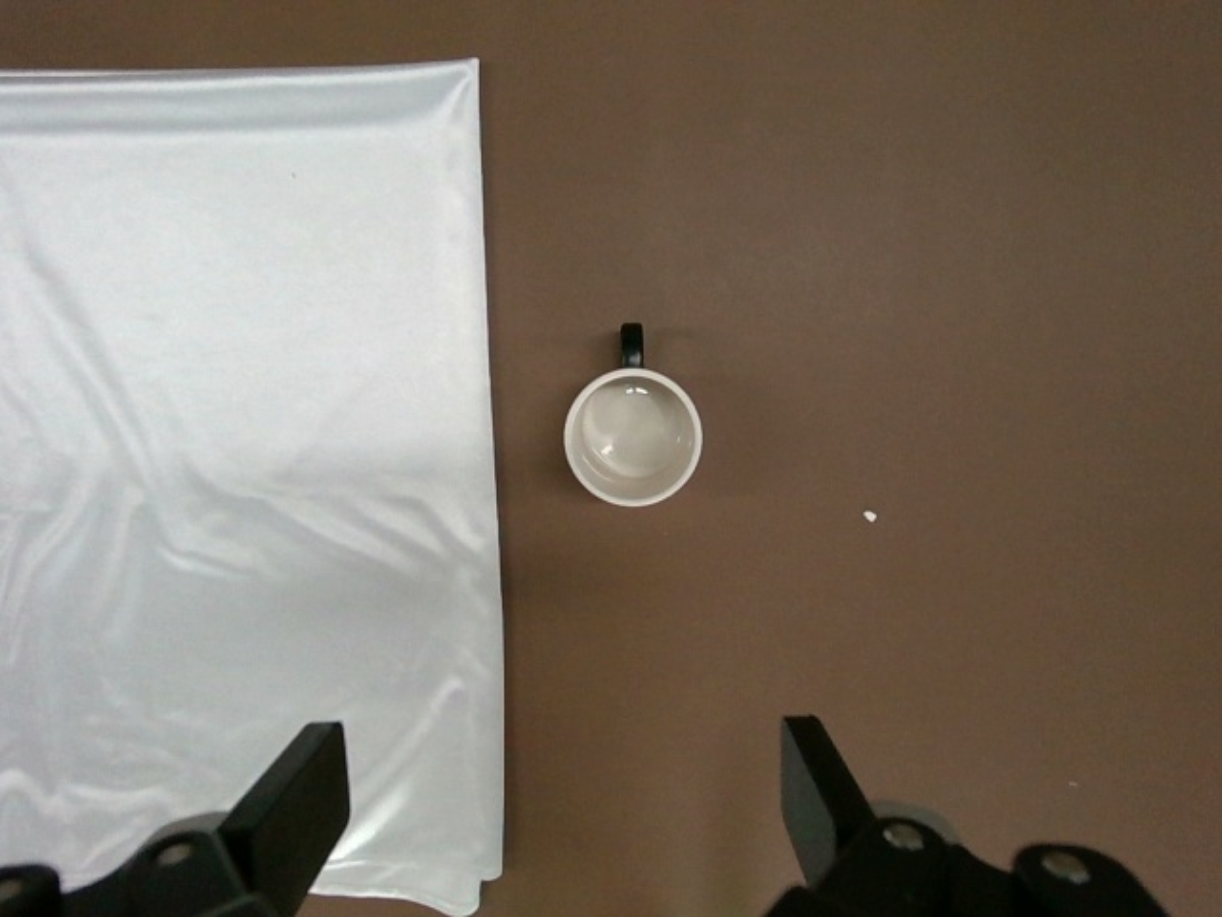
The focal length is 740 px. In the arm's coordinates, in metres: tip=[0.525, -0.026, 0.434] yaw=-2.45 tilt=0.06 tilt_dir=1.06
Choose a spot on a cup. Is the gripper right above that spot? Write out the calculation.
Cup: at (634, 438)
Where the gripper would land: (628, 460)
Offset right in the picture ≈ 0.005 m
Offset up in the picture ≈ 0.018 m
Picture right, in the arm's axes = (cos(yaw), sin(yaw)) = (cos(-2.45), sin(-2.45)) = (-0.770, -0.638)
Picture up, in the arm's axes = (-sin(yaw), cos(yaw)) = (0.638, -0.770)
Move = offset right × picture right + offset up × picture up = 0.005 × (-0.770, -0.638) + 0.018 × (0.638, -0.770) = (0.008, -0.017) m
Target = tip + move = (0.525, -0.026) + (0.008, -0.017) = (0.533, -0.043) m
Distance to move = √(0.008² + (-0.017)²) = 0.019 m
Lined up (within 0.02 m)? 0.019 < 0.02, so yes
